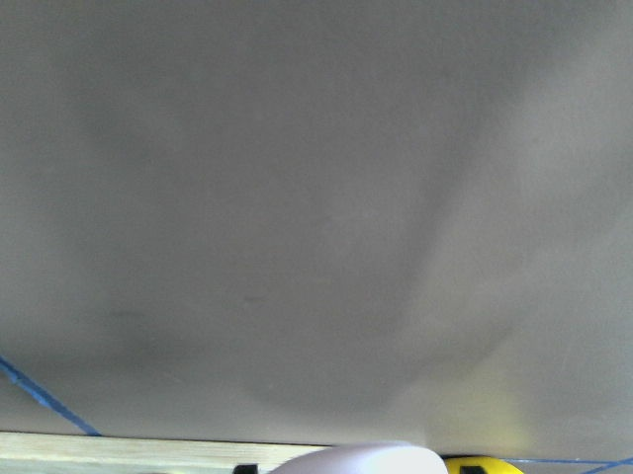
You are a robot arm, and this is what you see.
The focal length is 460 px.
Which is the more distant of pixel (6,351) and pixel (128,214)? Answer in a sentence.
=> Out of pixel (6,351) and pixel (128,214), the one further from the camera is pixel (6,351).
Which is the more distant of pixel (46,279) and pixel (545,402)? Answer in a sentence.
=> Out of pixel (46,279) and pixel (545,402), the one further from the camera is pixel (545,402).
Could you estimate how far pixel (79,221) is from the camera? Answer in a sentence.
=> Relative to the camera, pixel (79,221) sits at a depth of 11.7 cm.
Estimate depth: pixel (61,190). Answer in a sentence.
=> The distance from the camera to pixel (61,190) is 10.7 cm.
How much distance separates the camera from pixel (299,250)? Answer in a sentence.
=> Measured from the camera, pixel (299,250) is 12.6 cm away.
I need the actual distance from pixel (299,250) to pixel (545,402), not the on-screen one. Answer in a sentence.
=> Pixel (299,250) and pixel (545,402) are 17.9 cm apart.
